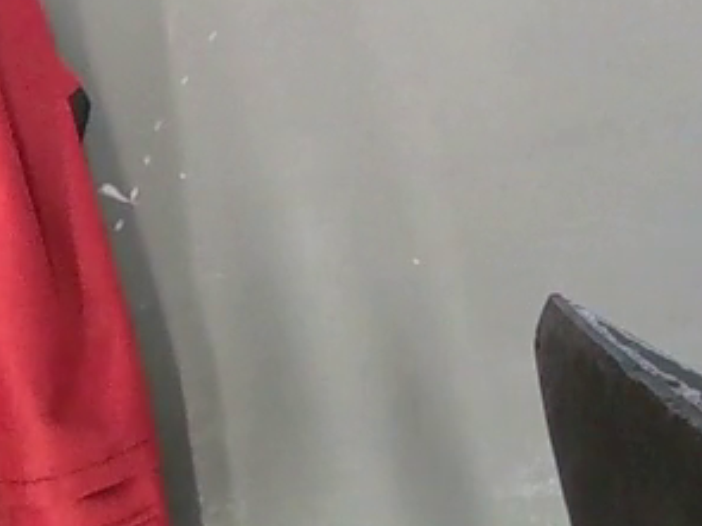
Quick one: depth of the surface at (x=248, y=405) (centimetres)? Leave out the unit. -> 27.3
Of the two, the surface at (x=48, y=415) and the surface at (x=260, y=393), which one is farther back? -> surface at (x=260, y=393)
Would you say the surface at (x=343, y=293) or the surface at (x=117, y=501) is farther from the camera? -> surface at (x=343, y=293)
From where this photo was taken, how far away is the surface at (x=467, y=191) (centimetres)? Leave out the unit. -> 28.2
Give the 3D distance separating the surface at (x=467, y=191) and the surface at (x=370, y=172). Answer in centimetres. Leave out the unit. -> 3.0
